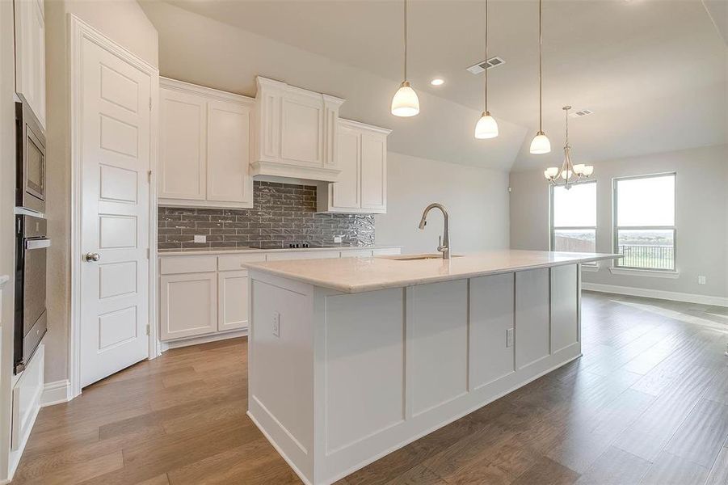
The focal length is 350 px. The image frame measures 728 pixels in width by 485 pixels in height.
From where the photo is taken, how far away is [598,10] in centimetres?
294

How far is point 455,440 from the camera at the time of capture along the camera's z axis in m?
1.84

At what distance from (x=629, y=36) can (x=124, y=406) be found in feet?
16.8

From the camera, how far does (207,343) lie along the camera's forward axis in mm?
3455

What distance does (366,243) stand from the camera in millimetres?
5352

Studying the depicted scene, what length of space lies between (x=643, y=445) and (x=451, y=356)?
102cm

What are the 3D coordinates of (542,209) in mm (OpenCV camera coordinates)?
(3660, -671, 7203)

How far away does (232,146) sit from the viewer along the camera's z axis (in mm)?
3773

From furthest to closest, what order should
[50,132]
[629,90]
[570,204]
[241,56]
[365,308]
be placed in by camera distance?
[570,204]
[629,90]
[241,56]
[50,132]
[365,308]

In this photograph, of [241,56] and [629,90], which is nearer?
[241,56]

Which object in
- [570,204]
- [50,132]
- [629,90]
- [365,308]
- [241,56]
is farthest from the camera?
[570,204]

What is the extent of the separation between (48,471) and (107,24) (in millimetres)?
2839

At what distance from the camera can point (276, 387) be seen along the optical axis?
5.89 feet

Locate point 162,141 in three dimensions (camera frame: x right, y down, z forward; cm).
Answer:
(-192, -96, 334)

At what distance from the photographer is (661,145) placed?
557 cm

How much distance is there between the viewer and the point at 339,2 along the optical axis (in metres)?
2.85

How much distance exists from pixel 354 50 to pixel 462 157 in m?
3.51

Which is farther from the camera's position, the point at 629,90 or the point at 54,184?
the point at 629,90

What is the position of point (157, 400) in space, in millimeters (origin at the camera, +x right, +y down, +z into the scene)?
(-1338, 1022, 2273)

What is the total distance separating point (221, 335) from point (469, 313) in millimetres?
2617

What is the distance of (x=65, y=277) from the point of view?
2.31 meters

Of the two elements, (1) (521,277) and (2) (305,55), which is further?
(2) (305,55)

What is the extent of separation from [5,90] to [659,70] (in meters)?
5.65
